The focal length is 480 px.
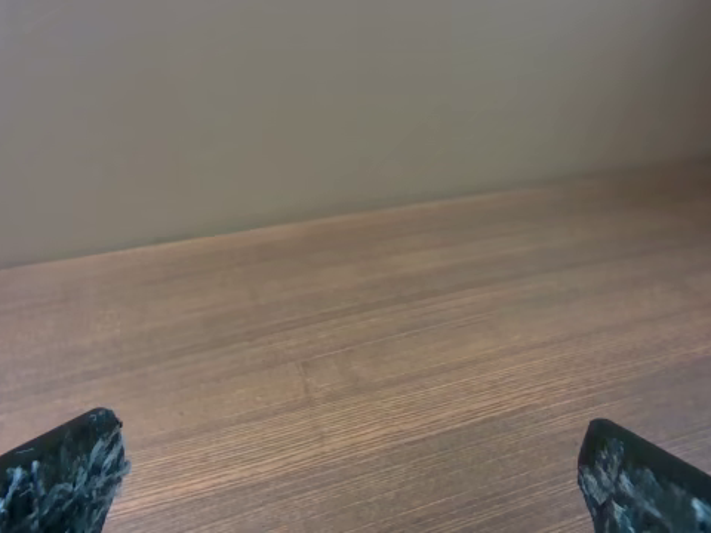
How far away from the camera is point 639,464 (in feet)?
0.251

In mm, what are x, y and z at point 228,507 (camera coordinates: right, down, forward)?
(-73, 139, 277)

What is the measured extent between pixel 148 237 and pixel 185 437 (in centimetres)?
34.4

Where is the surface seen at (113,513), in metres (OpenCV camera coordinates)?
(-0.140, 0.143, 0.276)

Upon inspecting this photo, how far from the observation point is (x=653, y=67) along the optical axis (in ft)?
2.330

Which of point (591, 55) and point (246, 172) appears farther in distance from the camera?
point (591, 55)

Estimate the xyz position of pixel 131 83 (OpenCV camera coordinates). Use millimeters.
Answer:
(-241, -196, 514)

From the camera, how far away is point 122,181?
1.830 feet

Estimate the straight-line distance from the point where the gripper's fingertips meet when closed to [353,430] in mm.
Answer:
241

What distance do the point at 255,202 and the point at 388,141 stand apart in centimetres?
19.2

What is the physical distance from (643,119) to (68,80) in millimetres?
794

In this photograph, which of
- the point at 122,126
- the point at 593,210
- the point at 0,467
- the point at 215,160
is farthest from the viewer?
the point at 593,210

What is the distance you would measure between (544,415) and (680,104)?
68.4cm

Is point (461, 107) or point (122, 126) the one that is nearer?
point (122, 126)

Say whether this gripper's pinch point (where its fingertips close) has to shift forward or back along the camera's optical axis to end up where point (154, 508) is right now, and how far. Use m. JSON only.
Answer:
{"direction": "forward", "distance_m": 0.183}

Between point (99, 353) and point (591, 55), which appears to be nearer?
point (99, 353)

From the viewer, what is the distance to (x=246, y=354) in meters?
0.398

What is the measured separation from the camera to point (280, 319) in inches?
17.40

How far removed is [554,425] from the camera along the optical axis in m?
0.319

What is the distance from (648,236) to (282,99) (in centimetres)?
46.0

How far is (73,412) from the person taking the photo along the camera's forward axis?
349 mm

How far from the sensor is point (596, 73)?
26.99 inches

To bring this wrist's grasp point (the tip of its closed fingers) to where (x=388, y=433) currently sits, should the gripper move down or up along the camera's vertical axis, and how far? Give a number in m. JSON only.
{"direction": "down", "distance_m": 0.077}

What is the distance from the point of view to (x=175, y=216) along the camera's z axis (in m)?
0.597

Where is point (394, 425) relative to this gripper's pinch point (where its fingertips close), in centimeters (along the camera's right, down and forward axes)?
(2.7, 7.4, 23.1)

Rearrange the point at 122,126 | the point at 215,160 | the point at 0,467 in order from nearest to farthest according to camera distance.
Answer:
the point at 0,467, the point at 122,126, the point at 215,160

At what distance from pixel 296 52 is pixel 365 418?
16.54 inches
